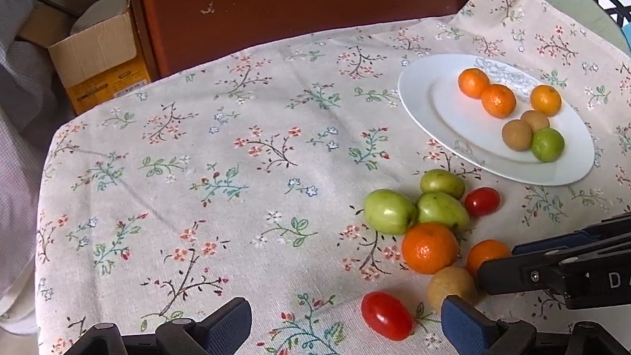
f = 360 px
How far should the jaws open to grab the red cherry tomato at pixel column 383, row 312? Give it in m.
0.021 m
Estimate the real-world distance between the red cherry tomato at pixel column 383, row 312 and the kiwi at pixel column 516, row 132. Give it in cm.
19.4 cm
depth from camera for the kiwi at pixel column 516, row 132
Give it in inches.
10.7 in
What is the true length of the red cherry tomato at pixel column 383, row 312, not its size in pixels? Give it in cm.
3.1 cm
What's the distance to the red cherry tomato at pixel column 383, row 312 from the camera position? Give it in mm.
179 mm
